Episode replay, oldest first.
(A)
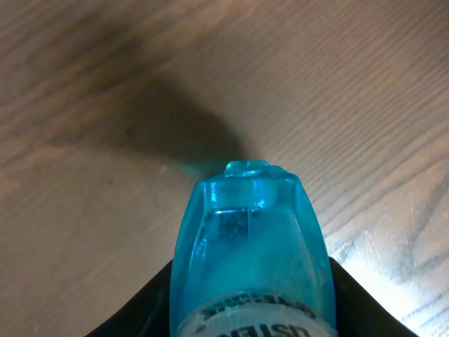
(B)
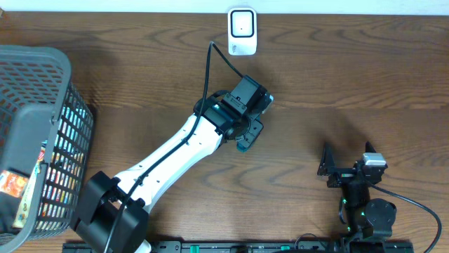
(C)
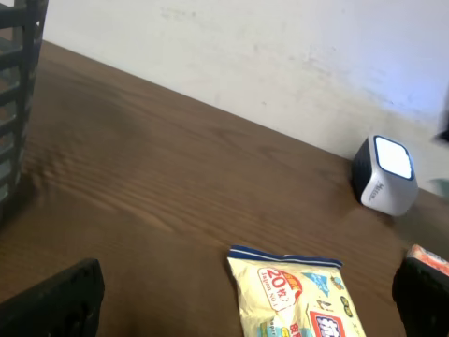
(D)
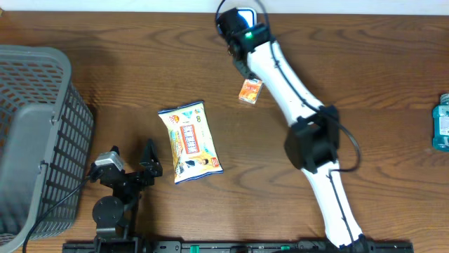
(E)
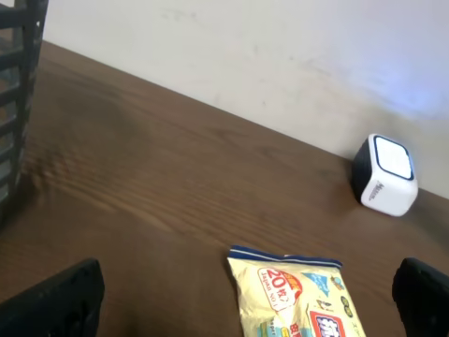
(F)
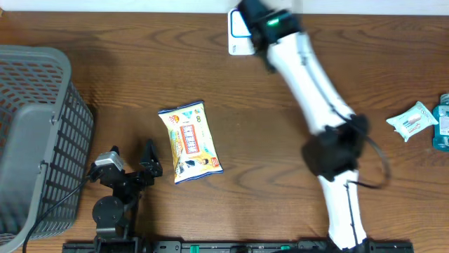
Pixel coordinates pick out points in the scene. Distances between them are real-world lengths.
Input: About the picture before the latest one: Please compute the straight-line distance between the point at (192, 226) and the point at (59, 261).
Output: About 128 millimetres, straight-line.
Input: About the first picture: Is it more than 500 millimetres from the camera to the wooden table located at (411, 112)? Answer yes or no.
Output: No
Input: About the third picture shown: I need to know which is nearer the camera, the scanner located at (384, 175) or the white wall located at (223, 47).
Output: The scanner is closer to the camera.
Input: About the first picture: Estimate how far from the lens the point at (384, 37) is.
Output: About 208 millimetres from the camera.
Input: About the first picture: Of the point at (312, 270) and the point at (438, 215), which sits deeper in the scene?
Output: The point at (438, 215) is farther.
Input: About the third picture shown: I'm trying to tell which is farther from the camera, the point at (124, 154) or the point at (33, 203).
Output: The point at (124, 154), it's more distant.
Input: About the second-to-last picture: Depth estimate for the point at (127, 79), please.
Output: Estimated at 571 millimetres.
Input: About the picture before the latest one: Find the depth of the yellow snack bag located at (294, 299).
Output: Maybe 251 millimetres.
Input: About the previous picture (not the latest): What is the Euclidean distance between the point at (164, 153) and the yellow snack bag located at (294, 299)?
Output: About 259 millimetres, straight-line.
